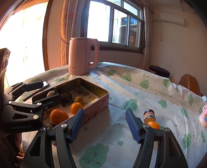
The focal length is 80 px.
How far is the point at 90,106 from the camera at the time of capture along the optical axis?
0.559 feet

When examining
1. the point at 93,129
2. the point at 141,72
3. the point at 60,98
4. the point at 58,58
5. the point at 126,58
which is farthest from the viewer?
the point at 126,58

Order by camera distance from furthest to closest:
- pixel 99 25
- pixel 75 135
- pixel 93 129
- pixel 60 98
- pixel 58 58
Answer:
pixel 99 25 > pixel 58 58 > pixel 93 129 > pixel 60 98 > pixel 75 135

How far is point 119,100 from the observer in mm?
262

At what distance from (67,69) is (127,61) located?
1.568m

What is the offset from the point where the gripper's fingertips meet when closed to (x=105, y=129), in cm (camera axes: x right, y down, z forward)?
(0.2, 5.6, 3.7)

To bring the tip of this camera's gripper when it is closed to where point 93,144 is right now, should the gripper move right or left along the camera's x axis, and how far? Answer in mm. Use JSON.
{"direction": "left", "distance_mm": 23}

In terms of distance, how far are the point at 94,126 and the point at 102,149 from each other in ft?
0.201

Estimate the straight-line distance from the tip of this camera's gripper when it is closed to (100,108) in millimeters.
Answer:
77

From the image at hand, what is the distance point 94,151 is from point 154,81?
373 mm

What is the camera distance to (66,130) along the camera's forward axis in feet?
0.225

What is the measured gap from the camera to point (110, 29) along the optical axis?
1182 millimetres

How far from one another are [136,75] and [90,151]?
1.222ft

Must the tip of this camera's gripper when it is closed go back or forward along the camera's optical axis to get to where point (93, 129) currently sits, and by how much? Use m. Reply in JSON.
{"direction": "forward", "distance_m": 0.036}

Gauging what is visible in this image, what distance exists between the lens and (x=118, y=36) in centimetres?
141.6

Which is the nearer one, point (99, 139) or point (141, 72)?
point (99, 139)

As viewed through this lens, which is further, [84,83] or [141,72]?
[141,72]

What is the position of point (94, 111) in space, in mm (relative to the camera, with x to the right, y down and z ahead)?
(-23, 54, 186)

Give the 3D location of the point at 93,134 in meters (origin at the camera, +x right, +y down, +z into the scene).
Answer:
(-0.024, 0.099, 0.154)

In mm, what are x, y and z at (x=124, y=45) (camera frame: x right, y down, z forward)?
(471, -1006, 1585)

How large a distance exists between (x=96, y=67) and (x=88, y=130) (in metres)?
0.398

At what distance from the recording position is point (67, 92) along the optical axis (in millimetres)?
240

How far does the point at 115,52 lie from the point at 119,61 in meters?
0.216

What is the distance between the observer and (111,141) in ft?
0.459

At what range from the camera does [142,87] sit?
0.332 m

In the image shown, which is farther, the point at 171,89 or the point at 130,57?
the point at 130,57

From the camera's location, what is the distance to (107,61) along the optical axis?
1.417m
